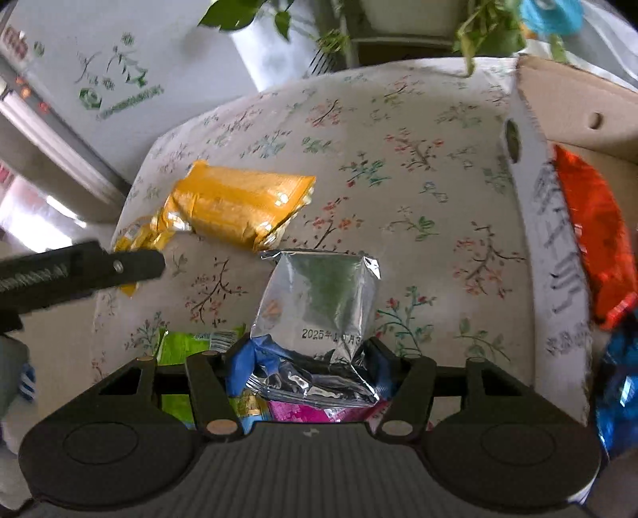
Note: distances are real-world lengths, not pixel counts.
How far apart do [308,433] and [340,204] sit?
0.18 metres

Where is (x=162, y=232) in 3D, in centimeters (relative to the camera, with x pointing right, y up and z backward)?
(-13.1, 3.6, -24.1)

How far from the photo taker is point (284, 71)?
359 millimetres

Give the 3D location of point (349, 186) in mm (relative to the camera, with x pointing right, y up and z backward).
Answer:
(31, 67, -223)

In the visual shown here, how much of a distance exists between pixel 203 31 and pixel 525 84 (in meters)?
0.33

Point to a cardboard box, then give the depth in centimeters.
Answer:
[550,247], 12.5 centimeters

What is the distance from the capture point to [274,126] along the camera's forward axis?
29.0 cm

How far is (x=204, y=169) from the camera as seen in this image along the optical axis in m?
0.21

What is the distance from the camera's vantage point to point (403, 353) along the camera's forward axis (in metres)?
0.16

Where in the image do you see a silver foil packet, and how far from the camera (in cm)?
(319, 307), 12.5 cm

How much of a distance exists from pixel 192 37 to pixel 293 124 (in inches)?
6.99

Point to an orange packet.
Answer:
[594,231]

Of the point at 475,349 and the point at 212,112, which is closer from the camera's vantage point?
the point at 475,349

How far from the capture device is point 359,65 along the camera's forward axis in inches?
19.83

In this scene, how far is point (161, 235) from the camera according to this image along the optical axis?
24.3 cm

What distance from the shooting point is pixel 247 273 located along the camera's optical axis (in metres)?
0.21

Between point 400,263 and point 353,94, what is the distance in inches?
8.40

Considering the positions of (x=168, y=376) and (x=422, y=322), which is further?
(x=422, y=322)

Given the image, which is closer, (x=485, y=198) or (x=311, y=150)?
(x=485, y=198)

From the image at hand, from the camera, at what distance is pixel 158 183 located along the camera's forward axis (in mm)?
306
